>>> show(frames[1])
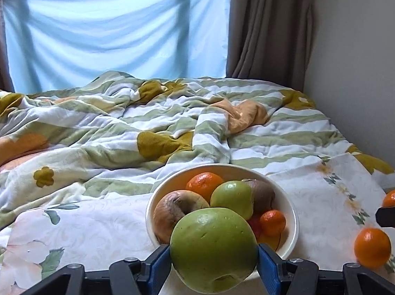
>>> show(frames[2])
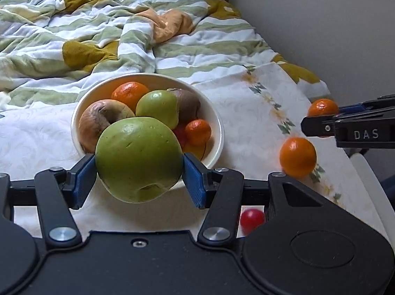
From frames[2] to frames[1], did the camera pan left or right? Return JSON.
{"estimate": "left"}
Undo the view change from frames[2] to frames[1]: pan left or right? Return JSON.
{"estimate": "right"}
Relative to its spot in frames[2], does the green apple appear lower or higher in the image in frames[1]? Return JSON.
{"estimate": "lower"}
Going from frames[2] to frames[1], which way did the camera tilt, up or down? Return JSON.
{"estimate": "up"}
